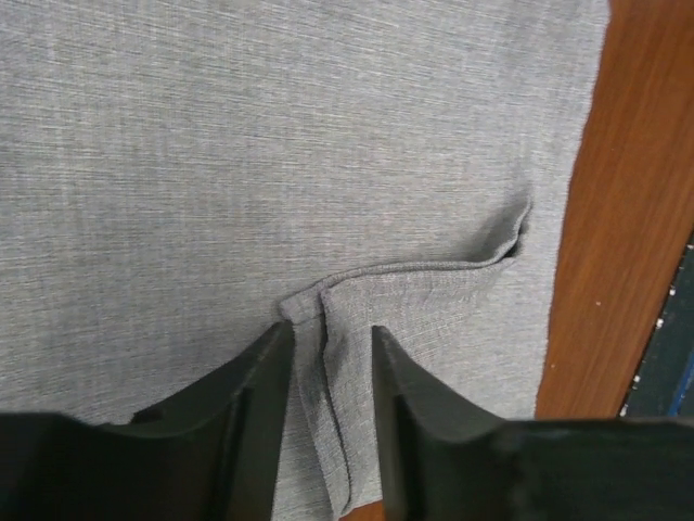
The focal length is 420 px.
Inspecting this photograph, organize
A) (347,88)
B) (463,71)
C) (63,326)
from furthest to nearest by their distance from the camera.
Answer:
1. (463,71)
2. (347,88)
3. (63,326)

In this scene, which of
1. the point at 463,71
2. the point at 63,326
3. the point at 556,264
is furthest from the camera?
the point at 556,264

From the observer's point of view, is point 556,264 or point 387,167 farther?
point 556,264

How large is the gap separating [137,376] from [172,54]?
0.105 m

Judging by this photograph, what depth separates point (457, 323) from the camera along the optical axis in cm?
19.8

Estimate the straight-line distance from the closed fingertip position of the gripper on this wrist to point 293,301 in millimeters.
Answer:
21

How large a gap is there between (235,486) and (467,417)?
0.135 feet

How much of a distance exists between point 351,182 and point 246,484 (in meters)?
0.114

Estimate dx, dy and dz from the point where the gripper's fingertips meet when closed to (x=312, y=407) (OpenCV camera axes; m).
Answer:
(-0.008, 0.033, 0.022)

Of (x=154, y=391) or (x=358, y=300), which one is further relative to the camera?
(x=358, y=300)

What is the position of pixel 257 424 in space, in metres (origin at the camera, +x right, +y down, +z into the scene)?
(-0.020, 0.033, 0.088)

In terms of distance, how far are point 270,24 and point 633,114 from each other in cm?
21.2

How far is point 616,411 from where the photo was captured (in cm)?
28.8

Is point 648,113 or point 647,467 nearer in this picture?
point 647,467

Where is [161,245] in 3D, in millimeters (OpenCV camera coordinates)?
(-63, -6, 138)

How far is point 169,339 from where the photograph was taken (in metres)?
0.144

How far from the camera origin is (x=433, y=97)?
17.4 cm

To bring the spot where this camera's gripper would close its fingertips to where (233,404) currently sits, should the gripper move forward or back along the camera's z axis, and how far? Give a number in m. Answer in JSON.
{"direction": "back", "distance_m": 0.069}

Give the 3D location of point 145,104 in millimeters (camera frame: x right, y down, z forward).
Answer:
(-64, -49, 129)

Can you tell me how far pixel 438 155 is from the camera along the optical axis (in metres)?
0.180

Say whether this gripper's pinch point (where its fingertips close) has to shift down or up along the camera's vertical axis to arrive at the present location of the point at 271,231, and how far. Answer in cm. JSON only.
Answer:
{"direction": "up", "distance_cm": 3.6}

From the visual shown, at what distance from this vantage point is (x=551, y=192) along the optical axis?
8.51 inches

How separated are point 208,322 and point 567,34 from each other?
21.1 cm

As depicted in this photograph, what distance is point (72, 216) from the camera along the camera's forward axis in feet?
0.411

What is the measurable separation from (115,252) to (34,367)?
0.042m

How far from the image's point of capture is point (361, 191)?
0.546ft

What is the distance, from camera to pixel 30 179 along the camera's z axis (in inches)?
4.70
